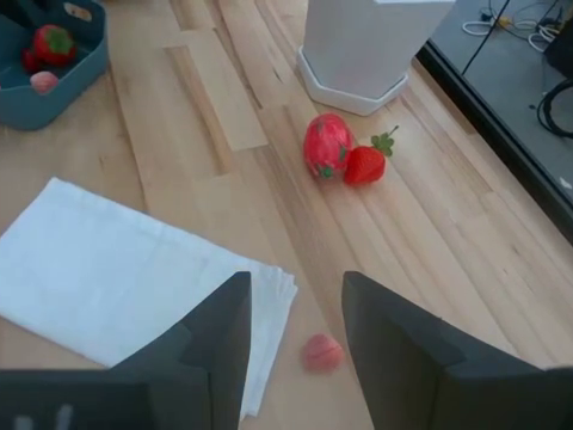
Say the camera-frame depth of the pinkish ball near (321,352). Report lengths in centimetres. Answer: about 28.2 centimetres
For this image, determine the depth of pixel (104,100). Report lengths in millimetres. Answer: about 401 millimetres
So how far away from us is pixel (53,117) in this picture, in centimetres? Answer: about 36.8 centimetres
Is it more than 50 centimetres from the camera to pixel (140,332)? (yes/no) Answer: no
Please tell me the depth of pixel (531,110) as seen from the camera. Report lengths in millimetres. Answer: about 1880 millimetres
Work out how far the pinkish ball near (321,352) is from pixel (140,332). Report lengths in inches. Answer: about 5.3 inches
